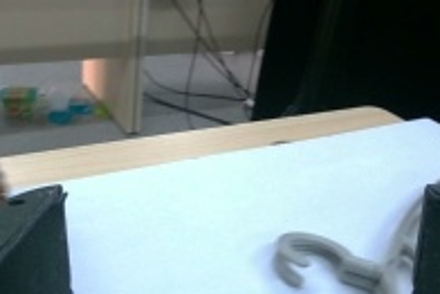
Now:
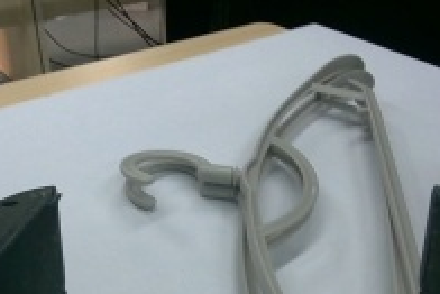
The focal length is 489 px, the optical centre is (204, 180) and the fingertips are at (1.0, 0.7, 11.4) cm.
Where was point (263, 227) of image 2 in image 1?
out of view
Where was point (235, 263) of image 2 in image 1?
out of view
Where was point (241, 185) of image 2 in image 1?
[382, 279]
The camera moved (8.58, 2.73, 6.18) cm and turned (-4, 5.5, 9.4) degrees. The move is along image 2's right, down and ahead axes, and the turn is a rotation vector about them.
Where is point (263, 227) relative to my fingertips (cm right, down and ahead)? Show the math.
Match in image 1: out of view, so can't triangulate
Estimated depth ≈ 31.5 cm
Right of the camera = (x - centre x) * depth / focal length = (263 - 204) * 31.5 / 489 = 3.8 cm
Down from the camera = (y - centre y) * depth / focal length = (227 - 180) * 31.5 / 489 = 3.0 cm
Offset = (right, down, depth) - fingertips = (3.8, 3.0, 31.5) - (1.0, 0.7, 11.4) = (2.8, 2.3, 20.1) cm
Is that point where the fingertips would close? no
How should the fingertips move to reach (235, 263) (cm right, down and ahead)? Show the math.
Match in image 1: out of view, so can't triangulate
Estimated depth ≈ 30.7 cm
Right of the camera = (x - centre x) * depth / focal length = (235 - 204) * 30.7 / 489 = 1.9 cm
Down from the camera = (y - centre y) * depth / focal length = (263 - 180) * 30.7 / 489 = 5.2 cm
Offset = (right, down, depth) - fingertips = (1.9, 5.2, 30.7) - (1.0, 0.7, 11.4) = (0.9, 4.5, 19.3) cm
Is that point where the fingertips would close? no
